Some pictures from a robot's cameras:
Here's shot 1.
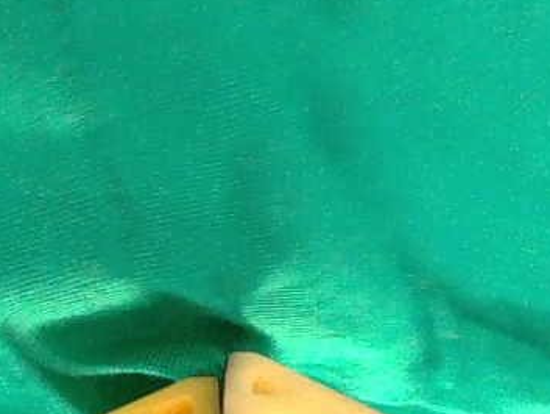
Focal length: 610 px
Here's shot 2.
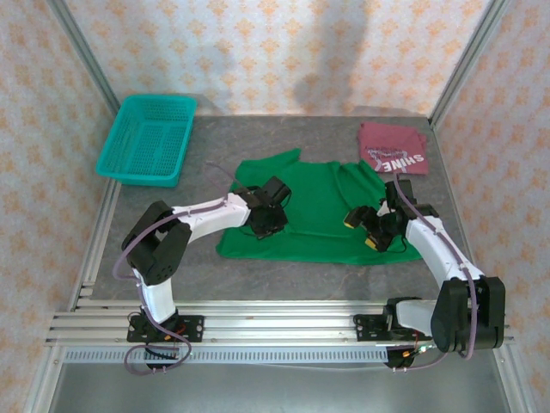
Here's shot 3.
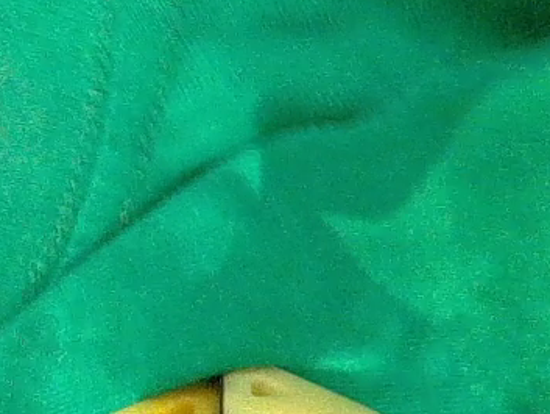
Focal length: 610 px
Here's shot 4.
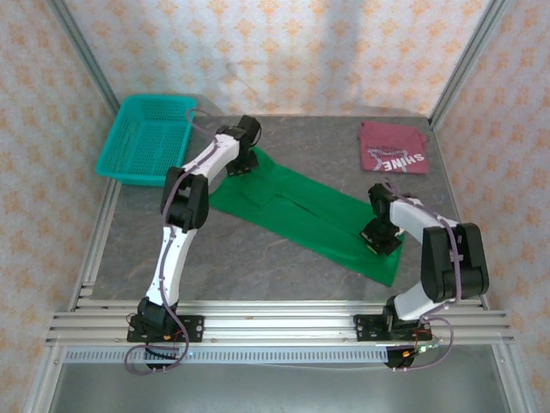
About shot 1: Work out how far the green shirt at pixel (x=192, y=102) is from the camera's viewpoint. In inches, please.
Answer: Its depth is about 3.7 in.
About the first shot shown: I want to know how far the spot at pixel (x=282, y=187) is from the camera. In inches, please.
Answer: 4.1 in.
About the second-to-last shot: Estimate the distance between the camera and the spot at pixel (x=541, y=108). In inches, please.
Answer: That's 3.4 in.
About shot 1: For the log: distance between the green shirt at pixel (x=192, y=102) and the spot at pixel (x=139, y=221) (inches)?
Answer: approx 0.8 in
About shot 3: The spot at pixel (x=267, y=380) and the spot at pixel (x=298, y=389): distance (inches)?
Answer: Around 0.2 in, point to point.
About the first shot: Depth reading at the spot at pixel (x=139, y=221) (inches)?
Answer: I'd estimate 3.8 in.
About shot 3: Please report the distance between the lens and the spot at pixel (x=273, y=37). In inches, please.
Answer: The spot at pixel (x=273, y=37) sits about 3.4 in away.
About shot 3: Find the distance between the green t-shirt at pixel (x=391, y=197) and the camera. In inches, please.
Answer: About 3.5 in.
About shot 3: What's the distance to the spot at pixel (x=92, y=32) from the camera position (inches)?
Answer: About 3.3 in.
